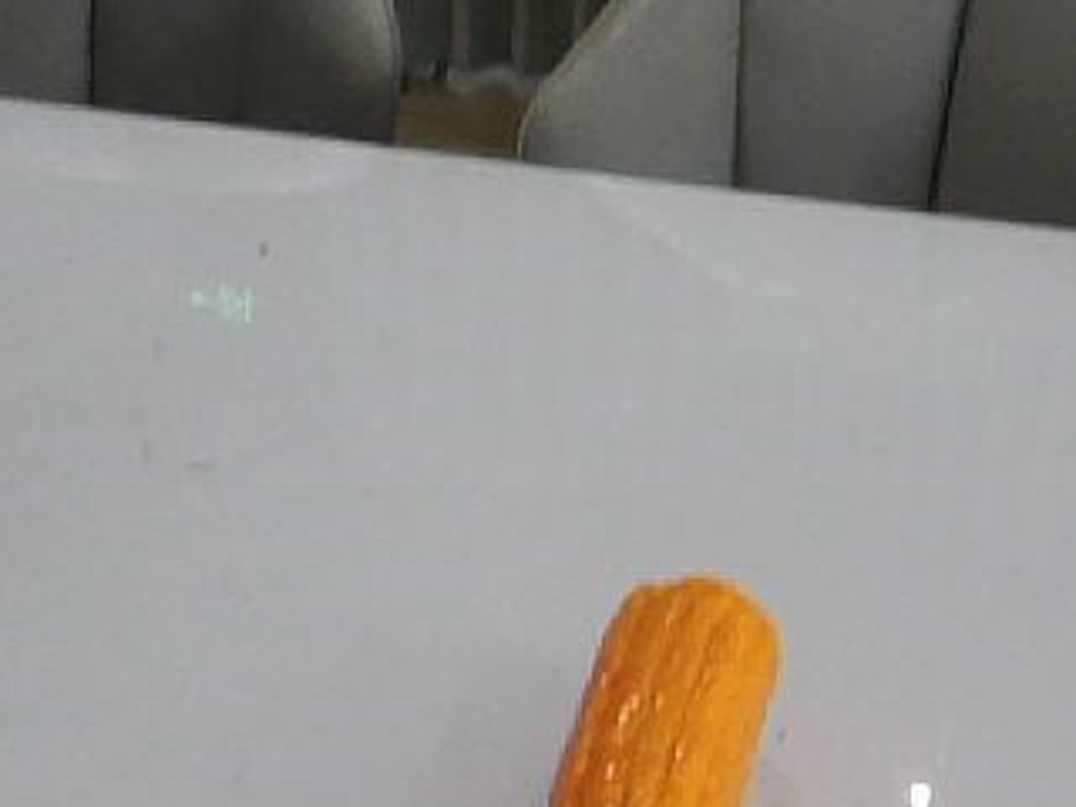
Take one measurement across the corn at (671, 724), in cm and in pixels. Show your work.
Physical span ≈ 4.3 cm
Edge pixels: (587, 699), (758, 751)
Span in pixels = √((758 - 587)² + (751 - 699)²) = 179 px
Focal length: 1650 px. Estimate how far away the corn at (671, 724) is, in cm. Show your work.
Distance = focal length × physical span / span in pixels = 1650 × 4.3 / 179 = 39.6 cm
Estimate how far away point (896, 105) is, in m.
1.036
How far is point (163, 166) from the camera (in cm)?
85.9
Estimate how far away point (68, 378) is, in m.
0.620
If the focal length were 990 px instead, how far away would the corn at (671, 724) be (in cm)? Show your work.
Distance = focal length × physical span / span in pixels = 990 × 4.3 / 179 = 23.8 cm
